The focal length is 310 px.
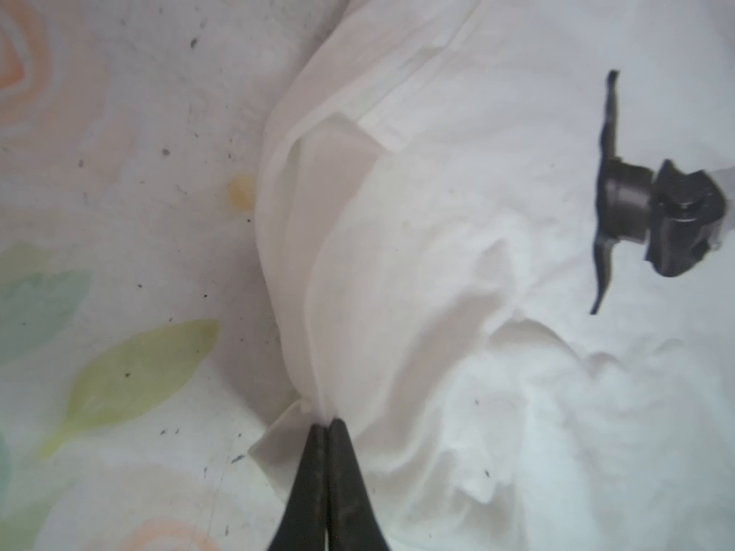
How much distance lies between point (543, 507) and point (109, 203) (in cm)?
23.9

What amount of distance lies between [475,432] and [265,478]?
0.09 m

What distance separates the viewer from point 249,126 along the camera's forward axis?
0.10 m

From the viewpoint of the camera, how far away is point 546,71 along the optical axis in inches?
6.11

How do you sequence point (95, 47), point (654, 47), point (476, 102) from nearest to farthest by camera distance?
point (95, 47)
point (476, 102)
point (654, 47)

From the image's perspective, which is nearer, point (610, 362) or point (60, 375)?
point (60, 375)

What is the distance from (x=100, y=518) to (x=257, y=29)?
0.17m

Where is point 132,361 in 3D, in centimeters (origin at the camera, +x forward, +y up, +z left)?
(9.7, -2.7, 8.1)

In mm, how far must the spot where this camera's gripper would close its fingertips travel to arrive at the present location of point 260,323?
46

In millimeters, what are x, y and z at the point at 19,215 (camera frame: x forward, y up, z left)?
(80, 17, 105)

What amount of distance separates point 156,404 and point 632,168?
0.25 metres

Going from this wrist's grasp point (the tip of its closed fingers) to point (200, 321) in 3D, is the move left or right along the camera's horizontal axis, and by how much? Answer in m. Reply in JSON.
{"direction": "left", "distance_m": 0.047}

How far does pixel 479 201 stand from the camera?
14.2 cm

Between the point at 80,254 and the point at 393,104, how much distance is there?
119mm

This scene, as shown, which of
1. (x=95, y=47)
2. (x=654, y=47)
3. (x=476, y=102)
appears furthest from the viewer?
(x=654, y=47)

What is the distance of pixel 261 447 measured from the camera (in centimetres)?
11.4

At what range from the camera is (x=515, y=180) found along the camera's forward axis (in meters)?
0.15

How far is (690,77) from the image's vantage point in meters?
0.20

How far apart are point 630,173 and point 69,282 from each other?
0.26 metres

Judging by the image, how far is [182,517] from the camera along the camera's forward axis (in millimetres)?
110

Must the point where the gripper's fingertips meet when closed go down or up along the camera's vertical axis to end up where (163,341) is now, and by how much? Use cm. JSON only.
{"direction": "up", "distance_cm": 2.6}

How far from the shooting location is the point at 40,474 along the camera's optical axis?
0.296 feet

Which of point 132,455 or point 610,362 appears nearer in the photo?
point 132,455

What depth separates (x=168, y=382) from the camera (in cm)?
10.3

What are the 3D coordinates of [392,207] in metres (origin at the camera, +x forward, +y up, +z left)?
(0.124, 0.025, -0.009)

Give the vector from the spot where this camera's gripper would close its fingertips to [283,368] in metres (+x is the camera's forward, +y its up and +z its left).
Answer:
(0.025, 0.014, 0.021)

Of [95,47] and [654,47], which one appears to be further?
[654,47]
